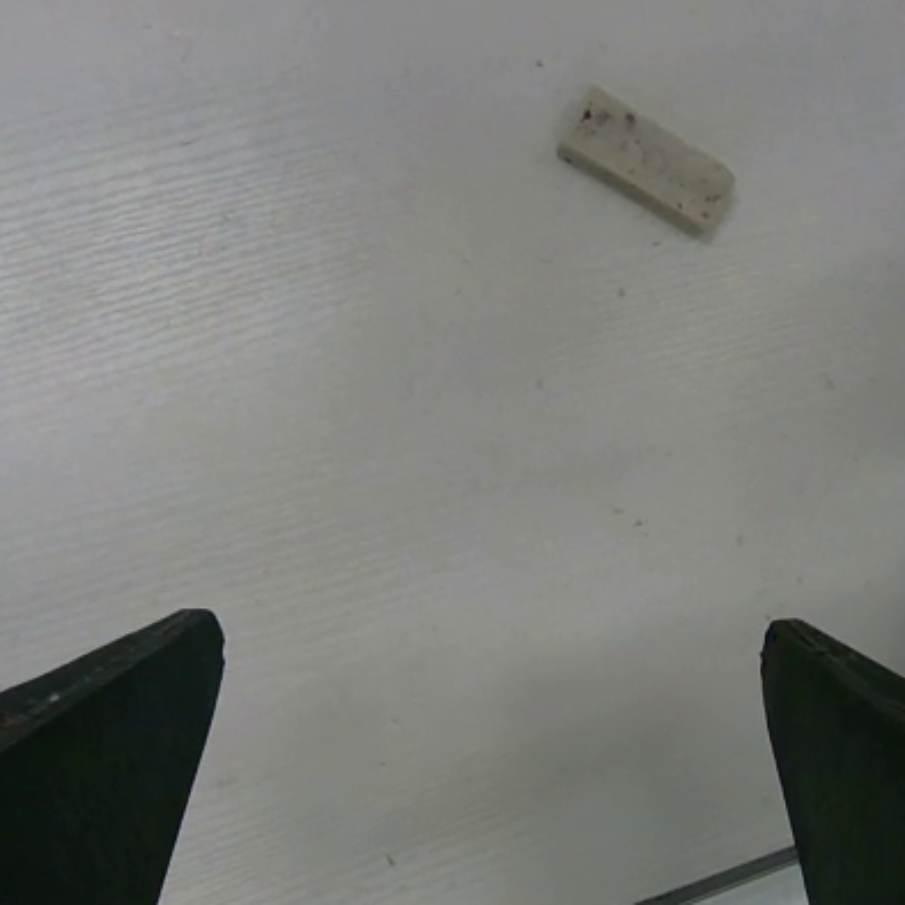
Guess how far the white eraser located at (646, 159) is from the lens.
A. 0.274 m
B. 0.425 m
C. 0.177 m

A.

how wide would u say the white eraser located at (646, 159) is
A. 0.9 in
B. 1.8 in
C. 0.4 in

A.

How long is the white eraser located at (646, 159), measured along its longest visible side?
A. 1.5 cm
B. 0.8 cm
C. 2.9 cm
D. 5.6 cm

D.

